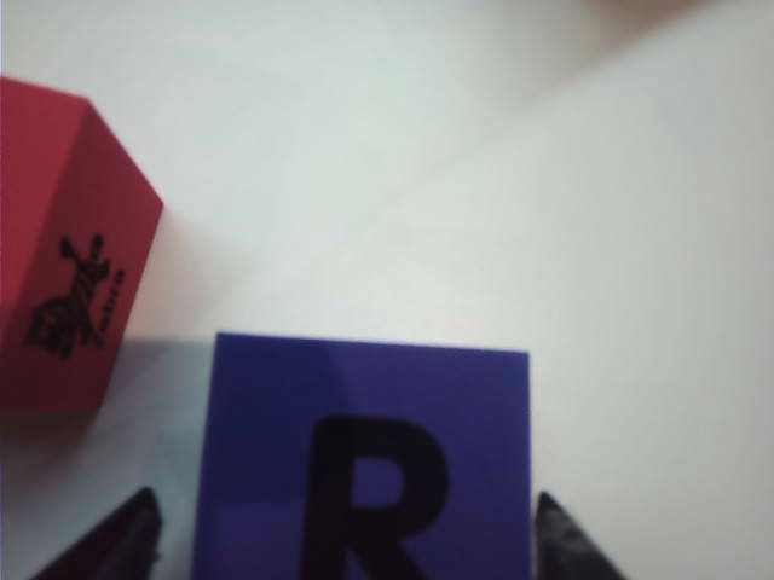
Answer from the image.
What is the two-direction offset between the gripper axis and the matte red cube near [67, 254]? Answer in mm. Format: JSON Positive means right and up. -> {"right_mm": -46, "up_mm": 40}
